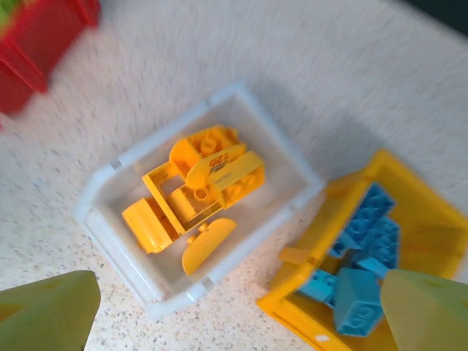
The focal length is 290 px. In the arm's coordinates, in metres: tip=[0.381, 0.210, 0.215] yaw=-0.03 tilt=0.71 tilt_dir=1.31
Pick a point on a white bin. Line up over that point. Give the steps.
White bin: pixel (155, 277)
Going straight down, the gripper lands at: (201, 259)
Gap right in the image: about -0.039 m
Gap up in the image: about -0.014 m
Image right, in the arm's axes = (cos(yaw), sin(yaw)) = (cos(-0.03), sin(-0.03)) = (1.000, -0.030)
Image up, in the arm's axes = (-sin(yaw), cos(yaw)) = (0.030, 1.000)
Move = gap right * image right + gap up * image up = -0.039 * (1.000, -0.030) + (-0.014) * (0.030, 1.000) = (-0.039, -0.013) m
Target = tip + move = (0.381, 0.210) + (-0.039, -0.013) = (0.342, 0.197) m
Length of the move = sqrt((-0.039)^2 + (-0.013)^2) = 0.041 m
Lined up before the move (within 0.02 m)? 0.041 >= 0.02, so no
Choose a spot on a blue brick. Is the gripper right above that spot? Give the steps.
Blue brick: pixel (358, 312)
Going straight down, the gripper lands at: (201, 259)
Gap right in the image: about 0.137 m
Gap up in the image: about -0.046 m
Image right, in the arm's axes = (cos(yaw), sin(yaw)) = (cos(-0.03), sin(-0.03)) = (1.000, -0.030)
Image up, in the arm's axes = (-sin(yaw), cos(yaw)) = (0.030, 1.000)
Move = gap right * image right + gap up * image up = 0.137 * (1.000, -0.030) + (-0.046) * (0.030, 1.000) = (0.136, -0.050) m
Target = tip + move = (0.381, 0.210) + (0.136, -0.050) = (0.517, 0.160) m
Length of the move = sqrt(0.136^2 + (-0.050)^2) = 0.145 m
Lined up (within 0.02 m)? 0.145 >= 0.02, so no
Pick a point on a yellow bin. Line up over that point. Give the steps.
Yellow bin: pixel (434, 228)
Going straight down, the gripper lands at: (201, 259)
Gap right in the image: about 0.233 m
Gap up in the image: about 0.028 m
Image right, in the arm's axes = (cos(yaw), sin(yaw)) = (cos(-0.03), sin(-0.03)) = (1.000, -0.030)
Image up, in the arm's axes = (-sin(yaw), cos(yaw)) = (0.030, 1.000)
Move = gap right * image right + gap up * image up = 0.233 * (1.000, -0.030) + 0.028 * (0.030, 1.000) = (0.234, 0.021) m
Target = tip + move = (0.381, 0.210) + (0.234, 0.021) = (0.615, 0.231) m
Length of the move = sqrt(0.234^2 + 0.021^2) = 0.235 m
Lined up before the move (within 0.02 m)? 0.235 >= 0.02, so no
